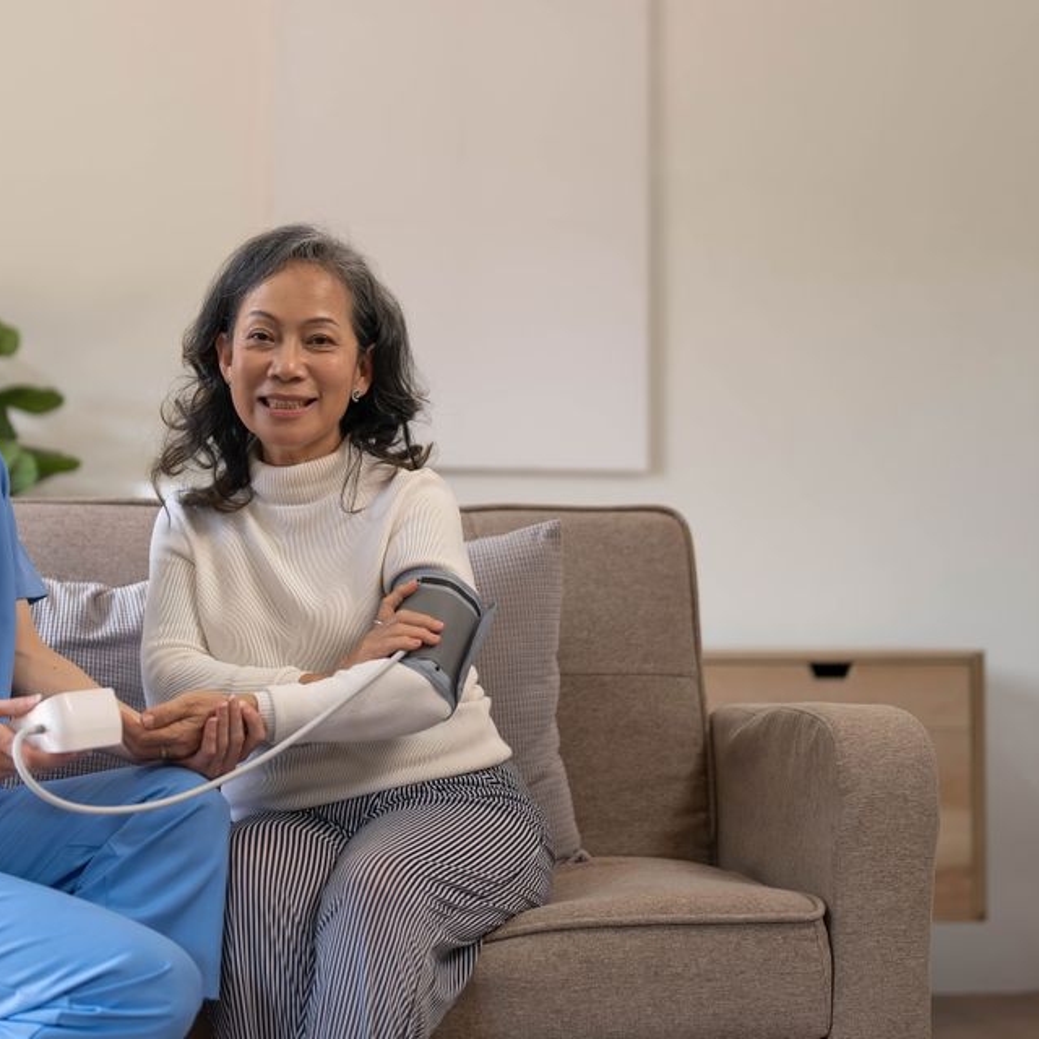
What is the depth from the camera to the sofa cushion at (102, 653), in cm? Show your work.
Opposite edges: (88, 581), (81, 775)
Physical size across the line of sight ≈ 24.4 cm
Apparent size = √((88 − 81)² + (775 − 581)²) = 194 px
Focal length ≈ 1620 px
Distance from the camera = focal length × physical size ÷ apparent size = 1620 × 24.4 ÷ 194 = 203.8 cm
